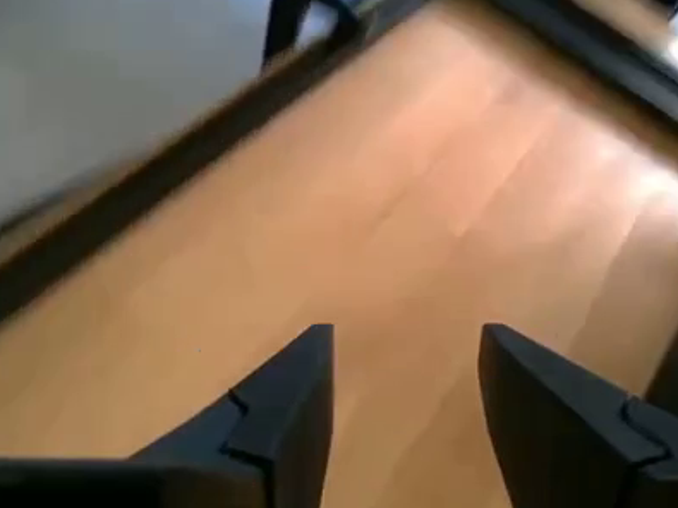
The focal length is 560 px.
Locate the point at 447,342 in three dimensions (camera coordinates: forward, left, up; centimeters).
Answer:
(31.9, -6.2, -5.1)

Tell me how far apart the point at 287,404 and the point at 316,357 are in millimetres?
17

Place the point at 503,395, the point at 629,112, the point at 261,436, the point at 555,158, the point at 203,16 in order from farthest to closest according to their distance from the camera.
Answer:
the point at 203,16
the point at 629,112
the point at 555,158
the point at 503,395
the point at 261,436

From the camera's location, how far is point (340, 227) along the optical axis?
1.108ft

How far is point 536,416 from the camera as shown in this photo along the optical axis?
0.076 m

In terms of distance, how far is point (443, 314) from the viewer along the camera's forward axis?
328 millimetres

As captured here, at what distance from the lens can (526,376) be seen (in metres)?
0.081

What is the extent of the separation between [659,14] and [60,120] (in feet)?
4.167

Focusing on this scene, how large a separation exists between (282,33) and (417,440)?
314 mm

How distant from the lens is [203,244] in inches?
12.06

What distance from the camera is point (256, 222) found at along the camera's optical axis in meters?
0.323

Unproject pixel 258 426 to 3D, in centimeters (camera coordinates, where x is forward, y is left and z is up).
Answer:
(6.5, 0.9, -2.0)

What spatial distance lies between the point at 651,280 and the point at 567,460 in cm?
37.3

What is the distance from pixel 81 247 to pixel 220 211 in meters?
0.076

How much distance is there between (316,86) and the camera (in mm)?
390

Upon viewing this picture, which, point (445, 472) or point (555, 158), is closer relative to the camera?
point (445, 472)

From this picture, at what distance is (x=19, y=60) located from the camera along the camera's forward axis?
1.391m

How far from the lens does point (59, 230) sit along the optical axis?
27.0 cm

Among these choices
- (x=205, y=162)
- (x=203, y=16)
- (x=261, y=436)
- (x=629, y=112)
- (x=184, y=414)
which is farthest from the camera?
(x=203, y=16)

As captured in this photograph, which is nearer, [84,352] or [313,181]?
[84,352]

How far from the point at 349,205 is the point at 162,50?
1.394 m

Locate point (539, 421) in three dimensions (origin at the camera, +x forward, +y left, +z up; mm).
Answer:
(75, -27, -23)

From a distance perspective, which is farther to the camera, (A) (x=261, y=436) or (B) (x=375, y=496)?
(B) (x=375, y=496)
